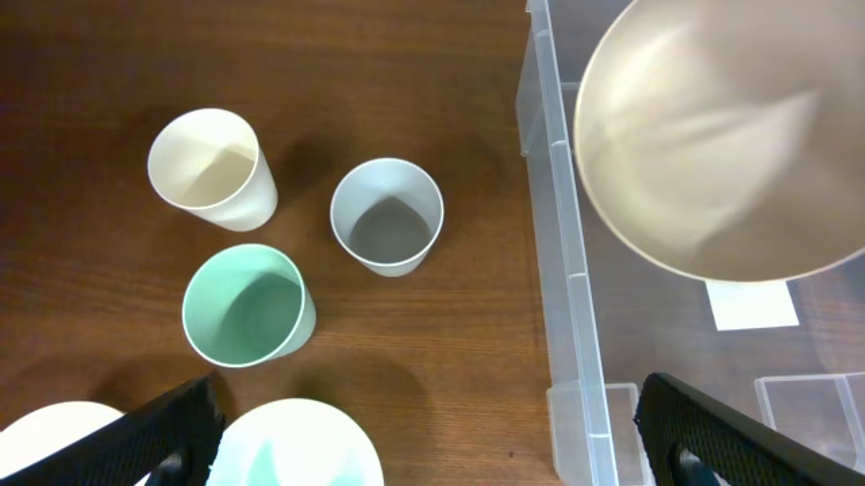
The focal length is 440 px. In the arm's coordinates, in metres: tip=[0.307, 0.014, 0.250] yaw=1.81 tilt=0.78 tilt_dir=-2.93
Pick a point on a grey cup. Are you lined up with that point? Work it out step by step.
Grey cup: at (387, 215)
Going straight down, the gripper lands at: (422, 392)
Error right in the image ≈ -0.032 m
Error up in the image ≈ 0.144 m
Image right, in the arm's axes = (cos(yaw), sin(yaw)) = (cos(1.81), sin(1.81)) = (-0.237, 0.972)
Image up, in the arm's axes = (-sin(yaw), cos(yaw)) = (-0.972, -0.237)
Move = error right × image right + error up × image up = -0.032 × (-0.237, 0.972) + 0.144 × (-0.972, -0.237) = (-0.132, -0.065) m
Target = tip + move = (0.307, 0.014) + (-0.132, -0.065) = (0.175, -0.051) m
Distance to move = √((-0.132)² + (-0.065)²) = 0.147 m
Lined up (within 0.02 m)? 0.147 ≥ 0.02, so no
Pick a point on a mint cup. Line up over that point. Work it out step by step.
Mint cup: at (248, 304)
Going straight down, the gripper lands at: (422, 392)
Error right in the image ≈ -0.139 m
Error up in the image ≈ 0.065 m
Image right, in the arm's axes = (cos(yaw), sin(yaw)) = (cos(1.81), sin(1.81)) = (-0.237, 0.972)
Image up, in the arm's axes = (-sin(yaw), cos(yaw)) = (-0.972, -0.237)
Move = error right × image right + error up × image up = -0.139 × (-0.237, 0.972) + 0.065 × (-0.972, -0.237) = (-0.030, -0.151) m
Target = tip + move = (0.307, 0.014) + (-0.030, -0.151) = (0.277, -0.137) m
Distance to move = √((-0.030)² + (-0.151)²) = 0.154 m
Lined up to begin with (within 0.02 m)? 0.154 ≥ 0.02, so no
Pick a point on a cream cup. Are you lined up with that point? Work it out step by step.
Cream cup: at (208, 170)
Going straight down, the gripper lands at: (422, 392)
Error right in the image ≈ -0.175 m
Error up in the image ≈ 0.168 m
Image right, in the arm's axes = (cos(yaw), sin(yaw)) = (cos(1.81), sin(1.81)) = (-0.237, 0.972)
Image up, in the arm's axes = (-sin(yaw), cos(yaw)) = (-0.972, -0.237)
Move = error right × image right + error up × image up = -0.175 × (-0.237, 0.972) + 0.168 × (-0.972, -0.237) = (-0.122, -0.210) m
Target = tip + move = (0.307, 0.014) + (-0.122, -0.210) = (0.185, -0.196) m
Distance to move = √((-0.122)² + (-0.210)²) = 0.243 m
Lined up (within 0.02 m)? 0.243 ≥ 0.02, so no
